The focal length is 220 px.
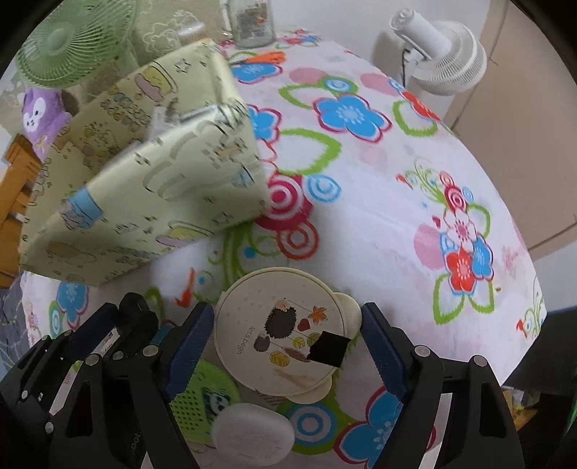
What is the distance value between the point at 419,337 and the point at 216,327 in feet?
0.46

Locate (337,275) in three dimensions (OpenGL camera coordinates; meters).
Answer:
(0.035, -0.020, -0.151)

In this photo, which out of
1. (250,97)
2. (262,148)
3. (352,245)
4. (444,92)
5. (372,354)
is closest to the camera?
(372,354)

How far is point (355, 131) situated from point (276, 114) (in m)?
0.08

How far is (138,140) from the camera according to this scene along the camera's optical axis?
0.605 feet

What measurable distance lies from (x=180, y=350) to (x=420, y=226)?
18.2cm

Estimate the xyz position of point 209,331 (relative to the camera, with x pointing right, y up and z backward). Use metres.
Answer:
(-0.041, -0.045, -0.107)

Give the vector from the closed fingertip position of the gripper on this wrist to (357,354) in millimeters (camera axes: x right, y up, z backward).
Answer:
(47, -37, -4)

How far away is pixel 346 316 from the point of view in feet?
0.36

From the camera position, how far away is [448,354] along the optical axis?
4.89 inches

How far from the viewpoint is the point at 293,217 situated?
167 mm

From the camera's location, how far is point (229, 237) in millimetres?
166

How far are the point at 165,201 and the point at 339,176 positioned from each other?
0.14 meters

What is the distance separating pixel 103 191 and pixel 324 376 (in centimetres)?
14.6

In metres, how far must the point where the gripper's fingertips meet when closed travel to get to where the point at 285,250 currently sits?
0.05

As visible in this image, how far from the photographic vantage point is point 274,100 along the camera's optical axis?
0.705 feet

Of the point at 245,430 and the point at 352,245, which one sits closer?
the point at 245,430

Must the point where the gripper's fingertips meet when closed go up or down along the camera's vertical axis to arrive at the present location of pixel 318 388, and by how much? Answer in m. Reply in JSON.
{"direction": "down", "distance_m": 0.042}

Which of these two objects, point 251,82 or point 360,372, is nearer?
point 360,372

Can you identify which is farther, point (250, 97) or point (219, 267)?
point (250, 97)

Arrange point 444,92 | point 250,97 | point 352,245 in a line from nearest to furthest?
1. point 352,245
2. point 250,97
3. point 444,92

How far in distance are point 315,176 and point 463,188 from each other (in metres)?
0.15

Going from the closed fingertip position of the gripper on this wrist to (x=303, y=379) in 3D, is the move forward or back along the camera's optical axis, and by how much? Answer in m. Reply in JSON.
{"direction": "back", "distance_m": 0.025}

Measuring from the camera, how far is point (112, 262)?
0.13 m

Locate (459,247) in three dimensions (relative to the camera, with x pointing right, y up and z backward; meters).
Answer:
(0.148, -0.001, -0.148)

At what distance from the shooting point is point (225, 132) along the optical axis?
83mm

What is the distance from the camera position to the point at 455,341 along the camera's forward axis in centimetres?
12.7
